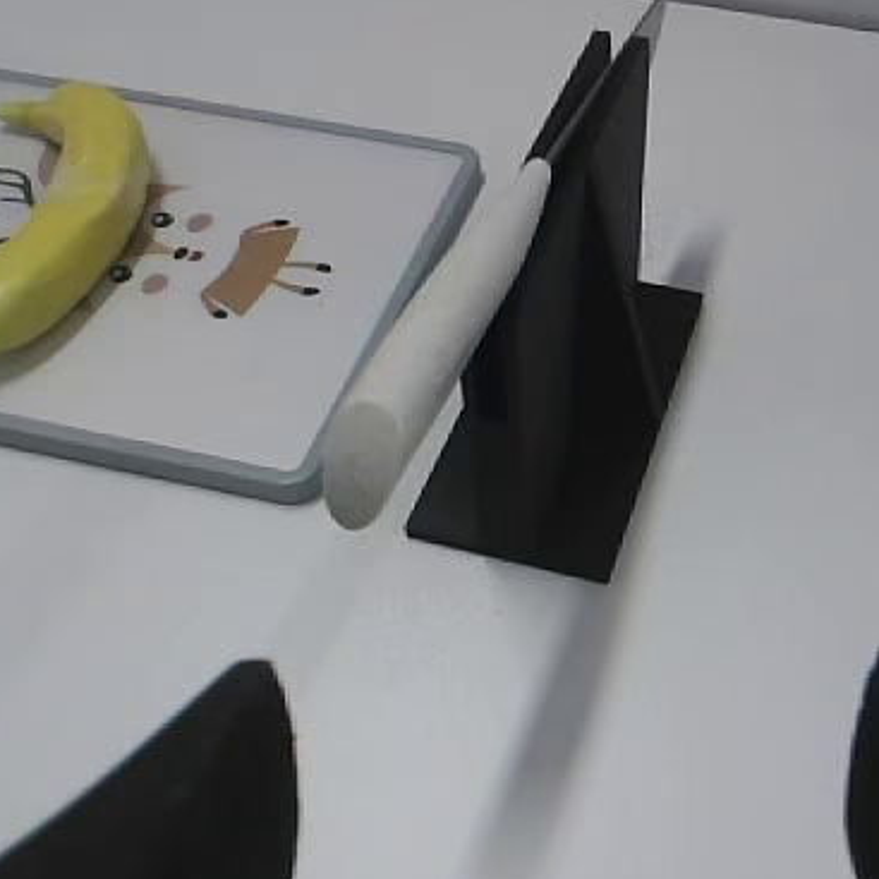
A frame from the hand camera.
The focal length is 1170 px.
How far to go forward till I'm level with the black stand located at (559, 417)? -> 291 mm
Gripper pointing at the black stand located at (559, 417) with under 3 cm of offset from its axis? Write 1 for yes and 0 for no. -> 0
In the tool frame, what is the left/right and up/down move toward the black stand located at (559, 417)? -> 1 mm to the left, 70 mm down
